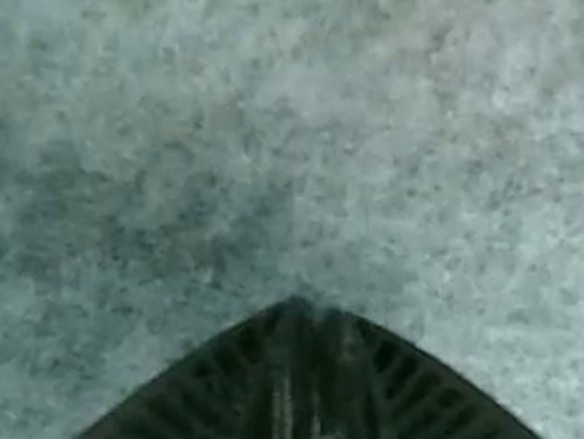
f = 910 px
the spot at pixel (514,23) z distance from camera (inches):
6
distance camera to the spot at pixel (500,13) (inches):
6
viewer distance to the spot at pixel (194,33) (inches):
6
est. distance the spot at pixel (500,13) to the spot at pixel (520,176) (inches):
1
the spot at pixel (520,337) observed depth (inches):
6
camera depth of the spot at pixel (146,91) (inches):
6
